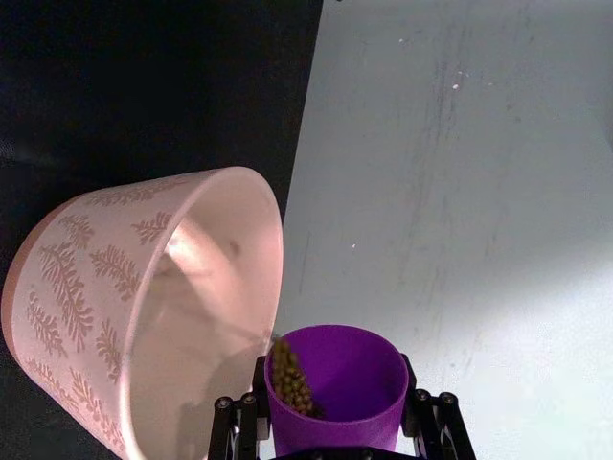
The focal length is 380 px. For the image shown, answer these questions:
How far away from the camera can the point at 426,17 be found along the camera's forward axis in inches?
29.10

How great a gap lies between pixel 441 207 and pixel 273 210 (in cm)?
56.3

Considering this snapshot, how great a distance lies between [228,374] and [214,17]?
0.782 ft

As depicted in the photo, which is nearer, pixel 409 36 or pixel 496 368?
pixel 496 368

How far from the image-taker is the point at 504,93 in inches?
27.03

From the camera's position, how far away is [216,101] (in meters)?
0.282

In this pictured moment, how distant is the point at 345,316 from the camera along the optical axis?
0.726m

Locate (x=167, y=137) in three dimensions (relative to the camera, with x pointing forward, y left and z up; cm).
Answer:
(23.5, 8.7, 5.8)

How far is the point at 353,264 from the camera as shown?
0.729 meters

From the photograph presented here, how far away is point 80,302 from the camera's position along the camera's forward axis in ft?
0.399

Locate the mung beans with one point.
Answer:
(287,379)

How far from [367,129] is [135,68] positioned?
59.6 centimetres

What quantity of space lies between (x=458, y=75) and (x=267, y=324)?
2.200 ft

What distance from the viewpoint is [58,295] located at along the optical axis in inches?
5.04

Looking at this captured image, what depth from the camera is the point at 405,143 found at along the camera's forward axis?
2.376 ft

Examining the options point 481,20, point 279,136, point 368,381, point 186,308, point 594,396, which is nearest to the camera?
point 368,381

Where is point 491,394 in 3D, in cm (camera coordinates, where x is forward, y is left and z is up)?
(64.6, -32.1, -28.3)

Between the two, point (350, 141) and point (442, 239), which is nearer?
point (442, 239)
